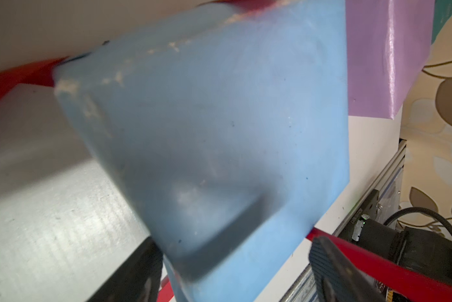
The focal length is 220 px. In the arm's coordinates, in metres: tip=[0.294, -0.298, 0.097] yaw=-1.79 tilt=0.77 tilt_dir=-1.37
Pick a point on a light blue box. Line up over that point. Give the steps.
Light blue box: at (230, 99)
Going straight down, the gripper lands at: (236, 246)
Error right in the picture ~ -0.003 m
Error up in the picture ~ 0.061 m
Picture right, in the arm's axes = (cos(yaw), sin(yaw)) = (cos(-1.79), sin(-1.79)) = (-0.217, -0.976)
Picture up, in the arm's axes = (-sin(yaw), cos(yaw)) = (0.976, -0.217)
Move = error right * picture right + error up * picture up = -0.003 * (-0.217, -0.976) + 0.061 * (0.976, -0.217) = (0.060, -0.010) m
New position = tip + move = (0.294, -0.298) + (0.060, -0.010) = (0.354, -0.308) m
Length of the move = sqrt(0.060**2 + (-0.010)**2) = 0.061 m
Lined up to begin with (within 0.02 m)? 0.061 >= 0.02, so no
